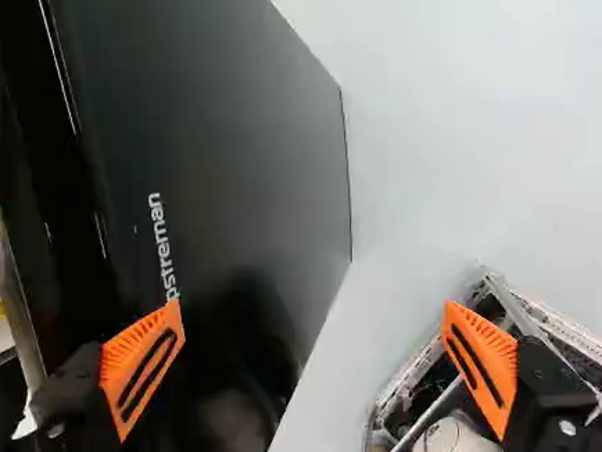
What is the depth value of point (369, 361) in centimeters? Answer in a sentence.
Seen from the camera, point (369, 361) lies at a depth of 95.9 centimeters.

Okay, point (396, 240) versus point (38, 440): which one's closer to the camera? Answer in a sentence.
Point (396, 240) and point (38, 440) differ in depth, and the closer of them is point (38, 440).

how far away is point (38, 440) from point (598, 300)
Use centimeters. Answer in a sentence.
The vector from point (598, 300) to point (38, 440) has a length of 105.7 centimeters.

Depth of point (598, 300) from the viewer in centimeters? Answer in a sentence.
The distance between the camera and point (598, 300) comes out to 77.1 centimeters.

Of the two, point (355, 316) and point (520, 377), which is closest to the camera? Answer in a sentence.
In this photo, of point (355, 316) and point (520, 377), the one closer to the camera is point (520, 377).

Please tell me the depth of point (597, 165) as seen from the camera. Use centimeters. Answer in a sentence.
The distance between the lens and point (597, 165) is 73.1 centimeters.

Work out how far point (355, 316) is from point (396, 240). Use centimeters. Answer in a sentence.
Point (355, 316) and point (396, 240) are 25.3 centimeters apart.

